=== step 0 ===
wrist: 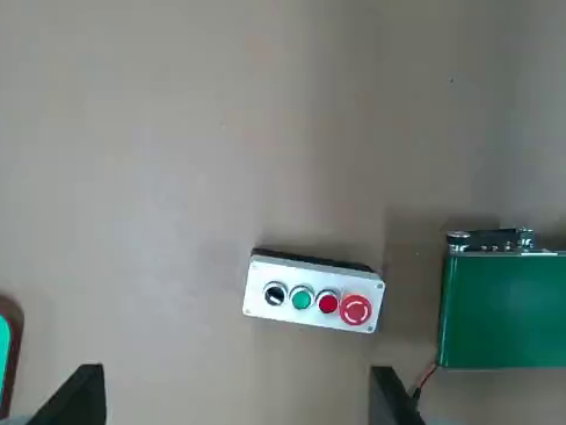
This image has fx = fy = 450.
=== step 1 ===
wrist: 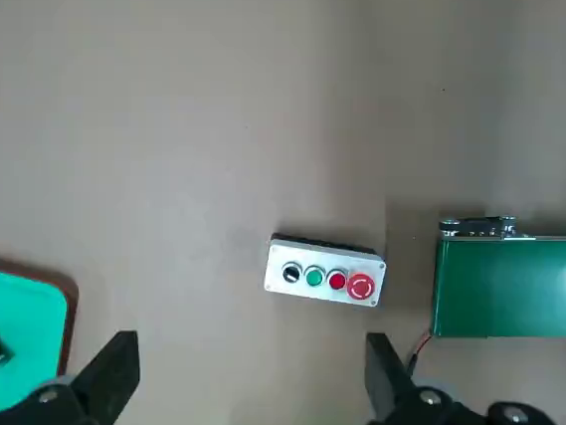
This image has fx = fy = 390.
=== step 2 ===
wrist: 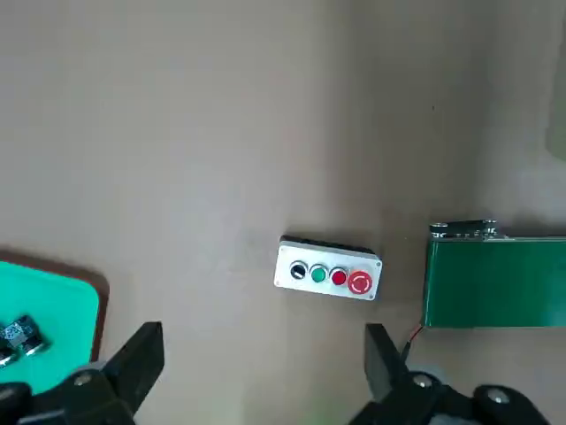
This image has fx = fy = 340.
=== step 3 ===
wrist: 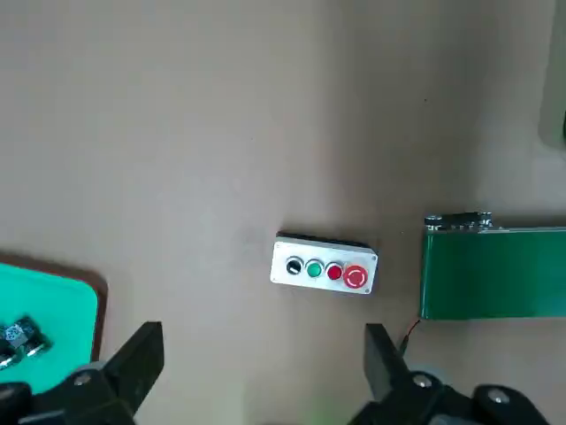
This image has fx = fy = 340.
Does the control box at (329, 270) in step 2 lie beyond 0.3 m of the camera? Yep.
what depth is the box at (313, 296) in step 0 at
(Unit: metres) Around 0.552 m.
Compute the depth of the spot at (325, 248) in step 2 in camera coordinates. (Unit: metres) Around 0.574 m.
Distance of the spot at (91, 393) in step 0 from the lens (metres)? Around 0.127 m.
